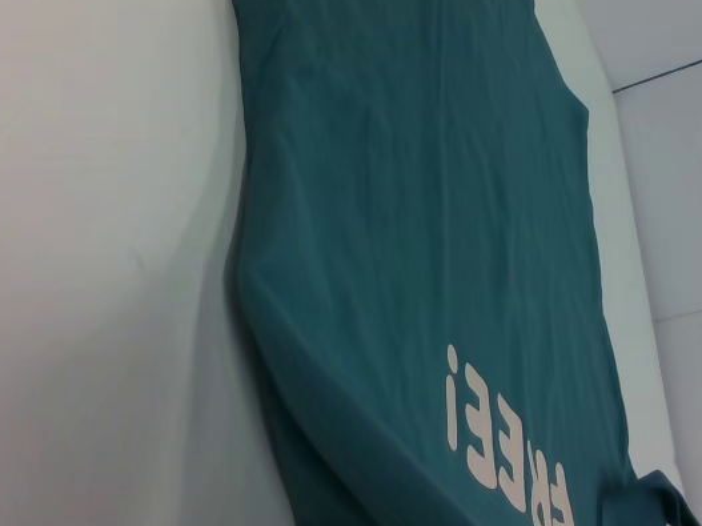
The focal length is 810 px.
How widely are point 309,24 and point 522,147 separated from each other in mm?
314

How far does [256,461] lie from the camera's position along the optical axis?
221mm

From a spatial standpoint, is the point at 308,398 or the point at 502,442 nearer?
the point at 308,398

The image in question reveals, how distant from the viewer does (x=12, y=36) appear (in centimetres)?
18.1

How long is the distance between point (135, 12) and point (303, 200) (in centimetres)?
7.5

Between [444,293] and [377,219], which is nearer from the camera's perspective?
[377,219]

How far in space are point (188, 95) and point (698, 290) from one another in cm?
90.0

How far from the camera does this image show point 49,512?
15.9 cm

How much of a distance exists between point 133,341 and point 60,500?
0.041 metres

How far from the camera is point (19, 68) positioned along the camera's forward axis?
0.593 ft

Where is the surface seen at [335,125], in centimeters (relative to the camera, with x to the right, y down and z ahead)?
(-0.6, -5.1, 30.2)

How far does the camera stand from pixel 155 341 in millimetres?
198

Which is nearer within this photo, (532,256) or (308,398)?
(308,398)

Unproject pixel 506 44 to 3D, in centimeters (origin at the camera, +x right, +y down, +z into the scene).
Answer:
(12.0, -16.9, 62.9)

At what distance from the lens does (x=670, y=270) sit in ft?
3.379

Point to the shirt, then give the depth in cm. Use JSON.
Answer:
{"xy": [413, 207], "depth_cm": 36.7}

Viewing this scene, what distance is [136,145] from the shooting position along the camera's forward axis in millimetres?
210

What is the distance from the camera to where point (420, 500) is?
0.230 meters
